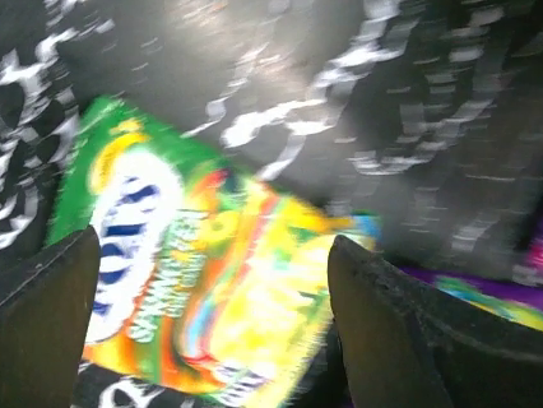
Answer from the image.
<question>Exercise: find the lateral displacement from the fingertips to the yellow-green packet at column 200, row 281. (Unit: m)
Answer 'none' if you can't see it.</question>
<answer>0.006 m left</answer>
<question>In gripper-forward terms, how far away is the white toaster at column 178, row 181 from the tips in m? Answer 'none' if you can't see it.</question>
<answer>none</answer>
